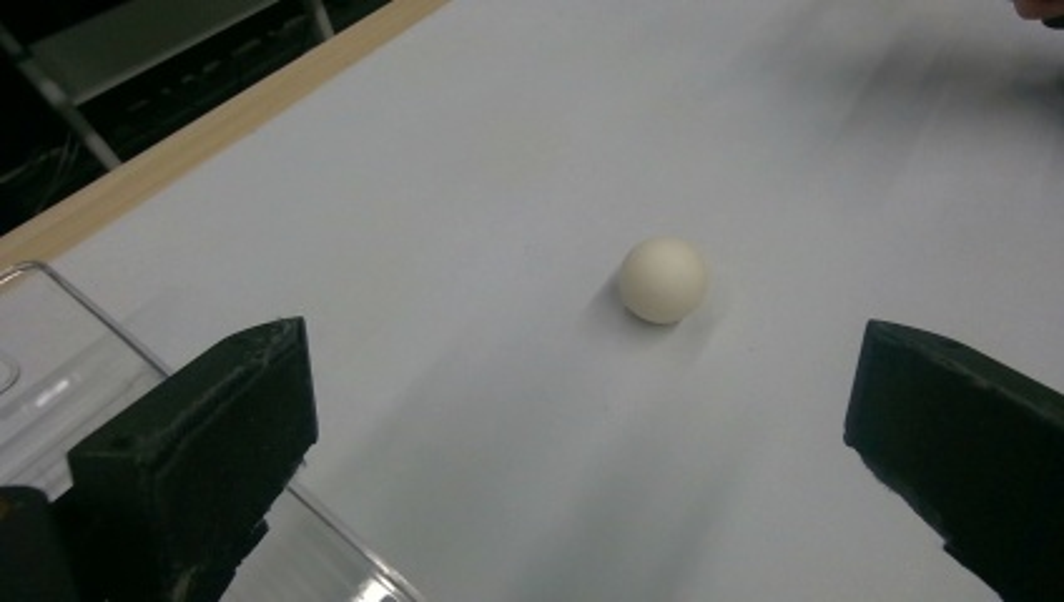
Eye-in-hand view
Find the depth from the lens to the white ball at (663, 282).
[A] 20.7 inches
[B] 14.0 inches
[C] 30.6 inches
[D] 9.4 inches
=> D
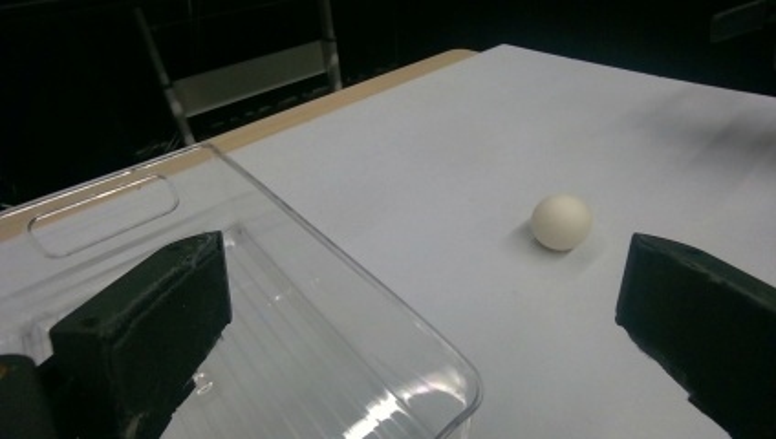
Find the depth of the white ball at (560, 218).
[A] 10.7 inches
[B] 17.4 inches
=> A
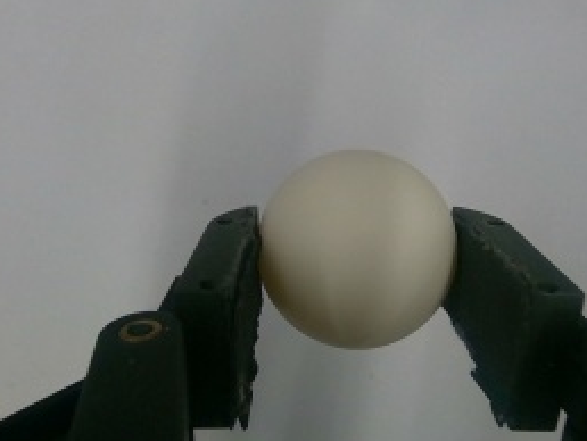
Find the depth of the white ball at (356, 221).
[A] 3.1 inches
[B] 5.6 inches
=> A
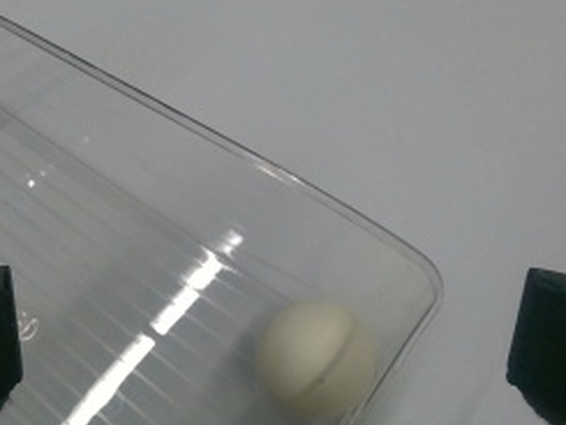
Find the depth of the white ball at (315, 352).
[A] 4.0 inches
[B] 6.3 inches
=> B
